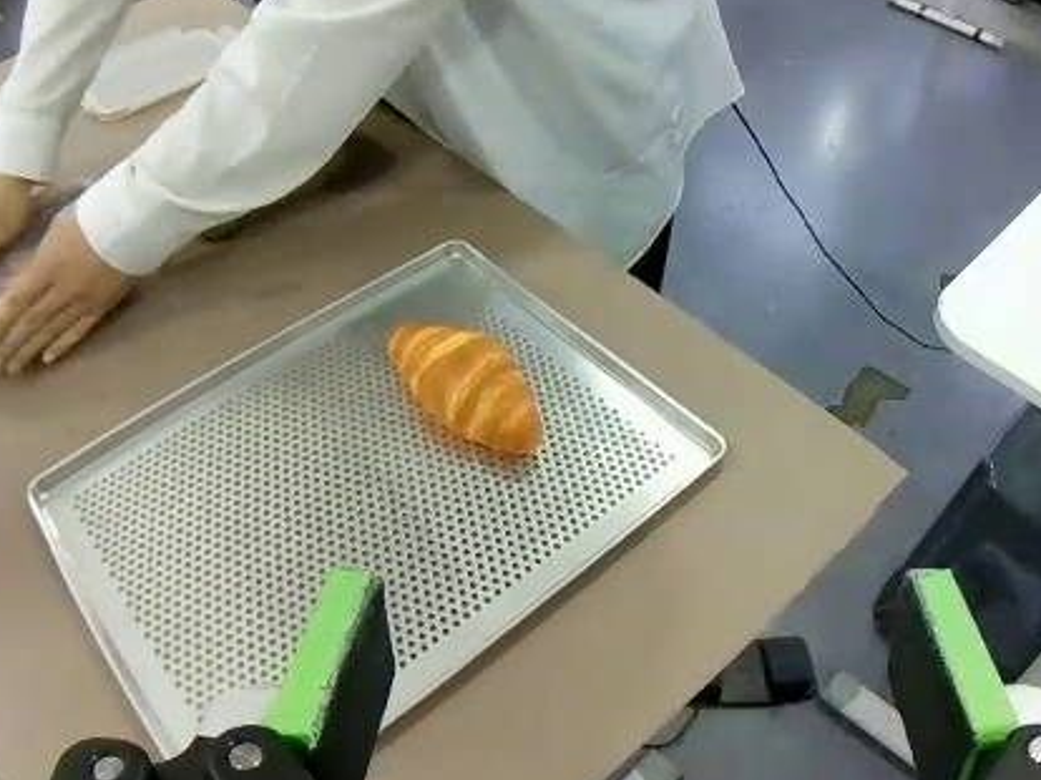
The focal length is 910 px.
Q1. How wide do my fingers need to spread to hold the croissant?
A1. 75 millimeters

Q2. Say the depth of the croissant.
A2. 595 millimeters

